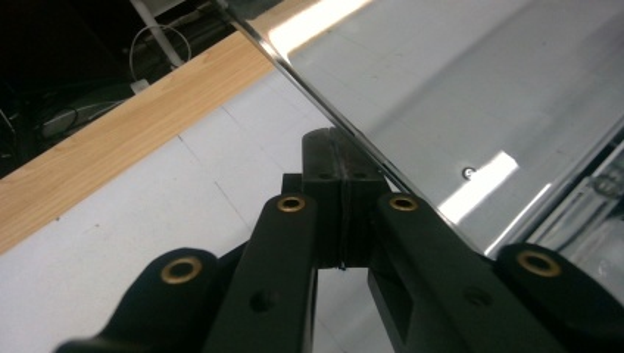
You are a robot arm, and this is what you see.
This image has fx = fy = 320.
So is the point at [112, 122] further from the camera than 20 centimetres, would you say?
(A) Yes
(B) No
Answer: A
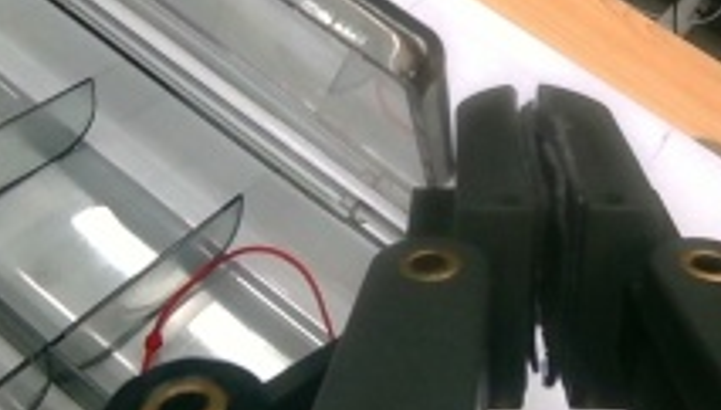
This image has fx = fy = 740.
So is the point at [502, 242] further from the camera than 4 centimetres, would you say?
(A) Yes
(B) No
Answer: A
